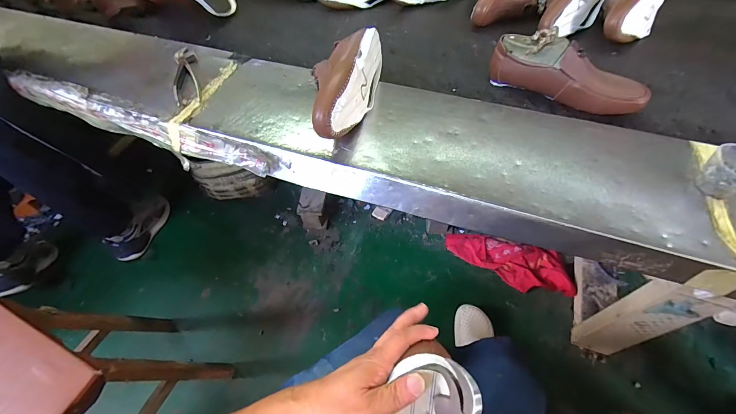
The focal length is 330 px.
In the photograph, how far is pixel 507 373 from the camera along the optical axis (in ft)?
1.67

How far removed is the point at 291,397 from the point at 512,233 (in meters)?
0.34

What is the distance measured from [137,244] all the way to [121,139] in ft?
1.52

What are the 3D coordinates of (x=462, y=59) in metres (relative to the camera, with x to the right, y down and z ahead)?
(0.208, -0.326, 0.719)

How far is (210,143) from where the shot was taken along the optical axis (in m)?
0.58

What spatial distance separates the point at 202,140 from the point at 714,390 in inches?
53.41

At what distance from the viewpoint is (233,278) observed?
3.757 feet

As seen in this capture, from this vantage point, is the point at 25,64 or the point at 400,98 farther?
the point at 25,64

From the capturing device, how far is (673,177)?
45.7 centimetres

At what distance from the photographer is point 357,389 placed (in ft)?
0.97

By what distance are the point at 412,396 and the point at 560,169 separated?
0.38m

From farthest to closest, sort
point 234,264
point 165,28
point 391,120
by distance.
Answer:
1. point 234,264
2. point 165,28
3. point 391,120

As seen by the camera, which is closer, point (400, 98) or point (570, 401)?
point (400, 98)

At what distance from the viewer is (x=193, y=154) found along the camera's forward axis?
608 millimetres

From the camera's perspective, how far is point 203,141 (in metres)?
0.58

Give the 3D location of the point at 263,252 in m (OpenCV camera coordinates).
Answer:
(-0.389, 0.170, 1.206)

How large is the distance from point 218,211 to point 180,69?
77.9 centimetres

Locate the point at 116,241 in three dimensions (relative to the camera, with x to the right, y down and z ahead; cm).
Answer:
(-87.5, 11.8, 113.1)

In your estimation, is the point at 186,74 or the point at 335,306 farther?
the point at 335,306

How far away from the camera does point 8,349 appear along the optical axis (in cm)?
54.1

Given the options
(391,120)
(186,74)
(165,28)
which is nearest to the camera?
(391,120)

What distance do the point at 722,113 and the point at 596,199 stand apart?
39.8cm

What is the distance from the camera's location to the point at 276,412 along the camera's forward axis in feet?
1.00
